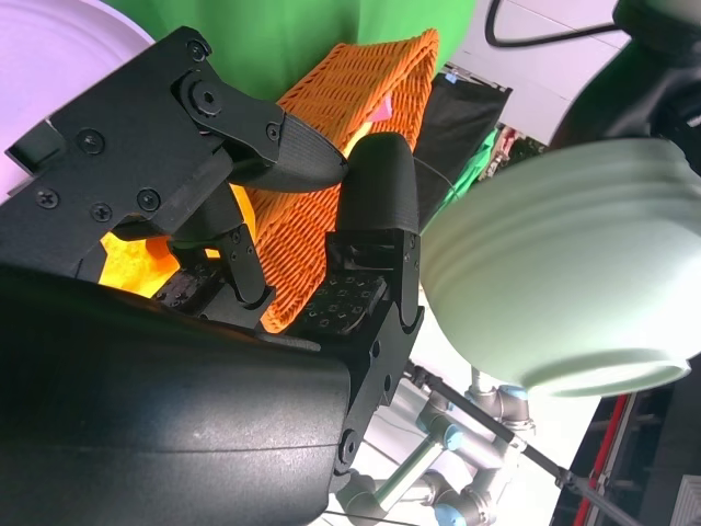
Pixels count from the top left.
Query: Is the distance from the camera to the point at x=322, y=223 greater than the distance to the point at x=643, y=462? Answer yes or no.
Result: No.
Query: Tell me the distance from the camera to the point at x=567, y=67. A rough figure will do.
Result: 2.2 metres.
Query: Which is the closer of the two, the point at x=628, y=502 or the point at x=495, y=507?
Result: The point at x=495, y=507.
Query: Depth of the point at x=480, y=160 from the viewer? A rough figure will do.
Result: 1.2 metres.
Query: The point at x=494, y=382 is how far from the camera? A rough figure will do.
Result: 1.7 metres.
